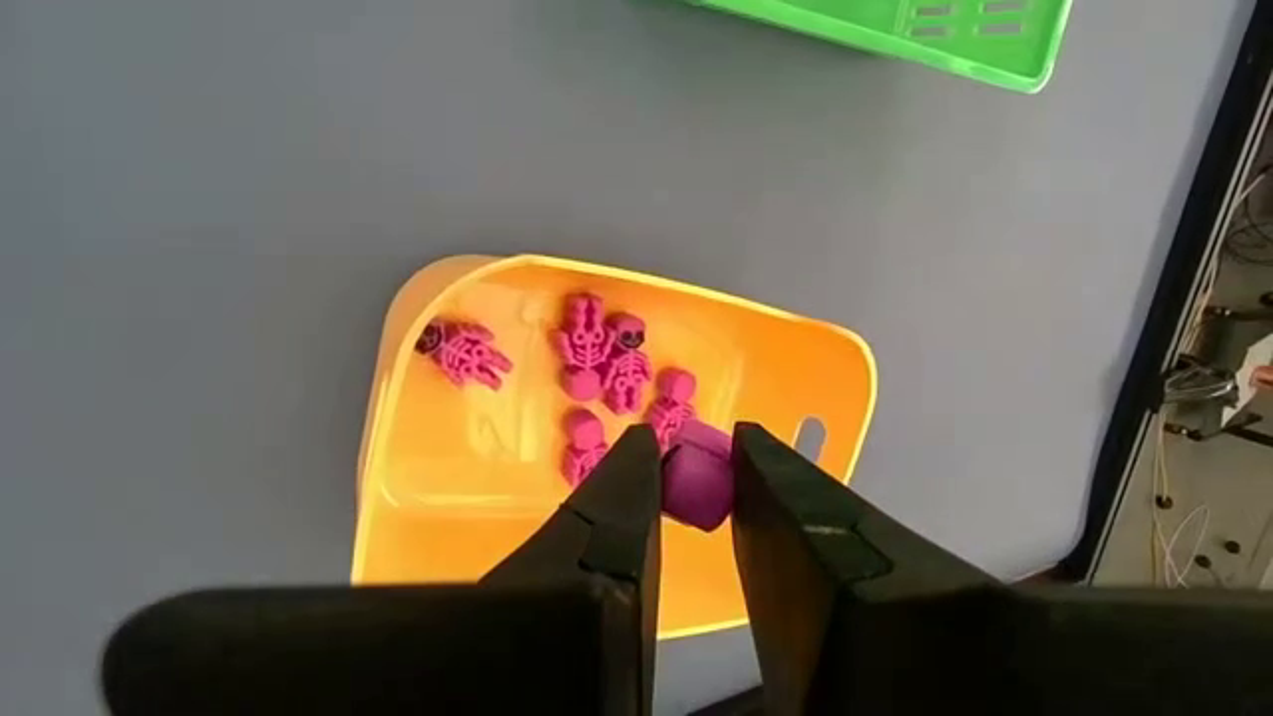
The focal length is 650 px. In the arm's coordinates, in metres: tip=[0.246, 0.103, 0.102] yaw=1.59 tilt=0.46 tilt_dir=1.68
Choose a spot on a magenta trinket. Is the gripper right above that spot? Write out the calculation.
Magenta trinket: at (695, 480)
Where the gripper would land: (513, 318)
Offset right in the picture ≈ -0.006 m, ignoring height (the point only appears right of the landing spot because of the viewpoint)
Offset up in the picture ≈ 0.004 m
Picture right, in the arm's axes = (cos(yaw), sin(yaw)) = (cos(1.59), sin(1.59)) = (-0.019, 1.000)
Picture up, in the arm's axes = (-sin(yaw), cos(yaw)) = (-1.000, -0.019)
Move = offset right · picture right + offset up · picture up = -0.006 · (-0.019, 1.000) + 0.004 · (-1.000, -0.019) = (-0.004, -0.006) m
Goal = tip + move = (0.246, 0.103) + (-0.004, -0.006) = (0.242, 0.097) m
Length of the move = √((-0.004)² + (-0.006)²) = 0.007 m
Lined up (within 0.02 m)? 0.007 < 0.02, so yes
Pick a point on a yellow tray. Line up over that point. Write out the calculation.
Yellow tray: at (428, 498)
Where the gripper would land: (513, 318)
Offset right in the picture ≈ -0.030 m
Offset up in the picture ≈ -0.054 m
Picture right, in the arm's axes = (cos(yaw), sin(yaw)) = (cos(1.59), sin(1.59)) = (-0.019, 1.000)
Picture up, in the arm's axes = (-sin(yaw), cos(yaw)) = (-1.000, -0.019)
Move = offset right · picture right + offset up · picture up = -0.030 · (-0.019, 1.000) + (-0.054) · (-1.000, -0.019) = (0.055, -0.029) m
Goal = tip + move = (0.246, 0.103) + (0.055, -0.029) = (0.301, 0.074) m
Length of the move = √(0.055² + (-0.029)²) = 0.062 m
Already lined up (within 0.02 m)? 0.062 ≥ 0.02, so no
